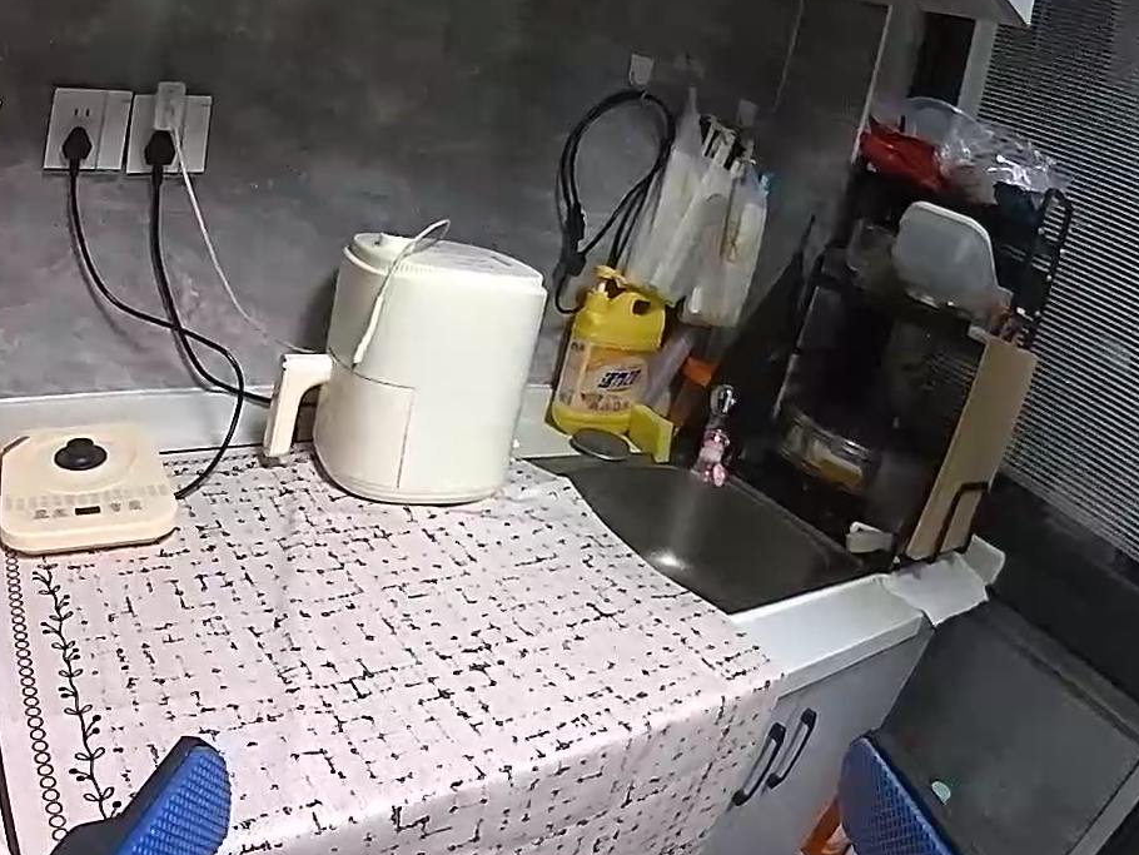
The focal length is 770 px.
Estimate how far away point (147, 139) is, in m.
0.645
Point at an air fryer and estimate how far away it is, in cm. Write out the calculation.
Location: (426, 377)
Edges: (325, 343), (525, 388)
Size in the image = sqrt((525 - 325)**2 + (388 - 343)**2) = 205 px
Real size ~ 21.3 cm
Distance = focal length * real size / size in the image = 770 * 21.3 / 205 = 80.0 cm
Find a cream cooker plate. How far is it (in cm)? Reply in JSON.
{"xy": [88, 490], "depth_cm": 63.0}
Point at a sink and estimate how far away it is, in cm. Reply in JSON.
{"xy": [714, 527], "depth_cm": 109.7}
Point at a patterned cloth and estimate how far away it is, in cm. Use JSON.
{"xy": [382, 677], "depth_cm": 56.2}
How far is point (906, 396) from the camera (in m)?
1.071
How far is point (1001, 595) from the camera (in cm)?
98.2
